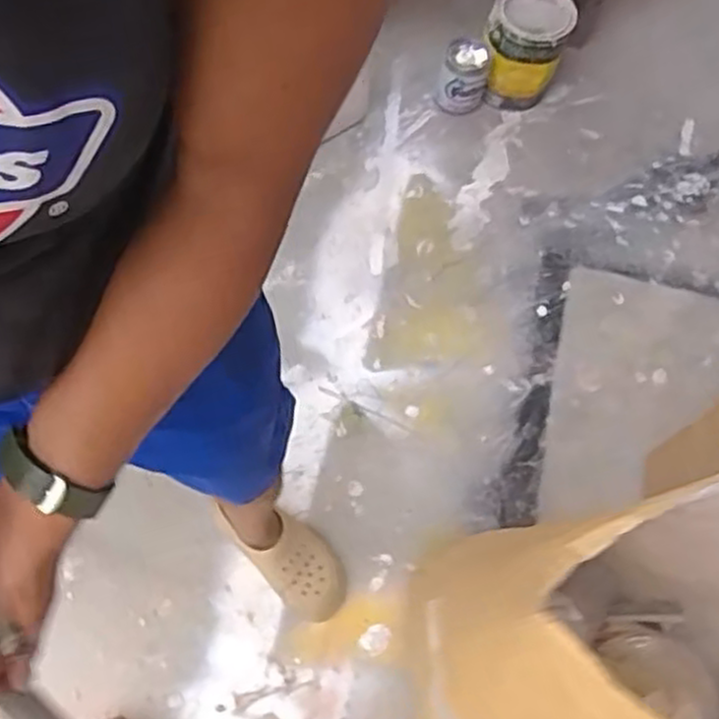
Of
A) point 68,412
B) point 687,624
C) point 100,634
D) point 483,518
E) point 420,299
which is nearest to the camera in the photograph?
point 68,412

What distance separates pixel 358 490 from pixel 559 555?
2.554ft

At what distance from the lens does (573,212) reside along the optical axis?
163.0 centimetres

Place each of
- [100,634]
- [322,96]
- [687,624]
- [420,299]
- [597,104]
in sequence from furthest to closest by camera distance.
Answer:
[597,104] → [420,299] → [100,634] → [687,624] → [322,96]

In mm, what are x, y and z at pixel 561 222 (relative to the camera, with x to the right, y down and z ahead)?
(409, -279, 1606)

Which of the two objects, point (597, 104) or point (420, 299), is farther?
point (597, 104)

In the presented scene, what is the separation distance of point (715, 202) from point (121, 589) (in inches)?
55.68

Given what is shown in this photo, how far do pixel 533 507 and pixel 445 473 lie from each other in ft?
0.534

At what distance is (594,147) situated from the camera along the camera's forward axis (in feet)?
5.509

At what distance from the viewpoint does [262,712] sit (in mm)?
1182

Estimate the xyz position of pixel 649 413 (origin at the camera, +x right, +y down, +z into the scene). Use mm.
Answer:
(531, 102, 1450)

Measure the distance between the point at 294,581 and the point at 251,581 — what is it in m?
0.087

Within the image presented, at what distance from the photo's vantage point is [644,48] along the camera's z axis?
6.059ft

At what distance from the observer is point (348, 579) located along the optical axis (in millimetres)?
1259

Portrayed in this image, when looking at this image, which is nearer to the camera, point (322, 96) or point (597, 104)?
point (322, 96)

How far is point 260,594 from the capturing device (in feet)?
4.119

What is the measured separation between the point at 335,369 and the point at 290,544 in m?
0.362

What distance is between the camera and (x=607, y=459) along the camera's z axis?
1.367 metres

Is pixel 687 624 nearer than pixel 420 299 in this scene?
Yes

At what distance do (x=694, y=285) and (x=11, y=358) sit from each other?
1460mm

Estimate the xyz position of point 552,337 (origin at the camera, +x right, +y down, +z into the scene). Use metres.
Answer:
(0.371, -0.040, 1.516)

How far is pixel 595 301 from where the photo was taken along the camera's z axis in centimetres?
154.6

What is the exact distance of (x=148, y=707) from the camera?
1.163 metres
